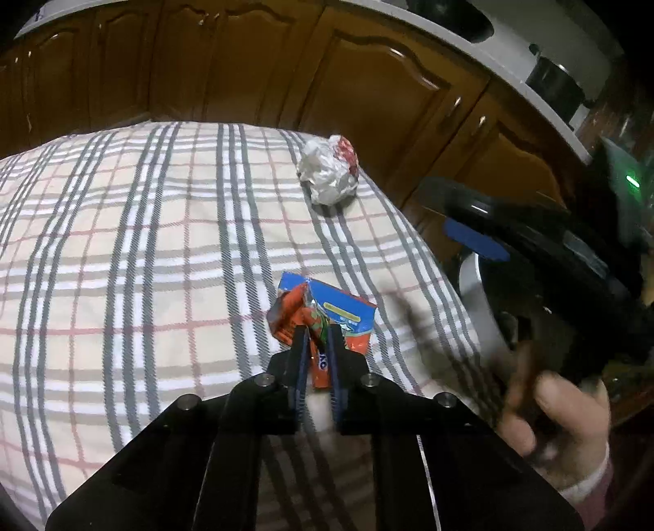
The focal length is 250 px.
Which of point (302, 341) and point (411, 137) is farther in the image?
point (411, 137)

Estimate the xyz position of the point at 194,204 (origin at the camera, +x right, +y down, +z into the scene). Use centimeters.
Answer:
(-9.3, -5.0, 17.6)

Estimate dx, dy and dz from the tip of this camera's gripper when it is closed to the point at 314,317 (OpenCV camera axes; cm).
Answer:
(0.0, -0.9, 0.1)

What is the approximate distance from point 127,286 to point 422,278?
0.744 ft

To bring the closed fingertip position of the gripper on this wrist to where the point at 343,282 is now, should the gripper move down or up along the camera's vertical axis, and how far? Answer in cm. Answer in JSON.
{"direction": "up", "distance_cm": 2.5}

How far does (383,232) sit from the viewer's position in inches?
8.89

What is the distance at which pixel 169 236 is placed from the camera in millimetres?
153

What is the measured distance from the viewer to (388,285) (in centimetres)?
19.8

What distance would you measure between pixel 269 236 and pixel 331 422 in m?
0.13

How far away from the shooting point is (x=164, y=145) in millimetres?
202

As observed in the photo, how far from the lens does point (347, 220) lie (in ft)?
0.74

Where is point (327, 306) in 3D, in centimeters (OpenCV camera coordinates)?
(0.8, 2.3, 15.3)

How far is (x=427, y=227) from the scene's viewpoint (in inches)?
25.98

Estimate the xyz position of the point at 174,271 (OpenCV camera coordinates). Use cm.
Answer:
(-8.8, 0.1, 14.1)

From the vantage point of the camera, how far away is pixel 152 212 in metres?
0.16

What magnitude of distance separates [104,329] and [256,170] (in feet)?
0.61

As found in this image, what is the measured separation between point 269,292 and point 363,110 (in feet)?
1.98

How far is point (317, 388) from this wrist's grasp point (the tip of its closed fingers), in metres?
0.03

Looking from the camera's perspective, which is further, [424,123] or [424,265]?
[424,123]

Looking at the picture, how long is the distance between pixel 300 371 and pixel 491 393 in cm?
18.8

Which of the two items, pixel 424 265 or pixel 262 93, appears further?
pixel 262 93

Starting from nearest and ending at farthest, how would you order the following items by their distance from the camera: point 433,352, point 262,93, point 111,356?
1. point 111,356
2. point 433,352
3. point 262,93

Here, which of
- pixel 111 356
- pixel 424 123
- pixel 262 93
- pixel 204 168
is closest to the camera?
pixel 111 356

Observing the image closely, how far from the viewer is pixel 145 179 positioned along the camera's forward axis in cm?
17.1

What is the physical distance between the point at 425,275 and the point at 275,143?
0.21 meters

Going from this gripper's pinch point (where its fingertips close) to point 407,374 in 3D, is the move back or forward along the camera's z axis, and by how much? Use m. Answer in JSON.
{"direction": "forward", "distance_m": 0.024}

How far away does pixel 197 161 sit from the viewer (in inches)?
8.05
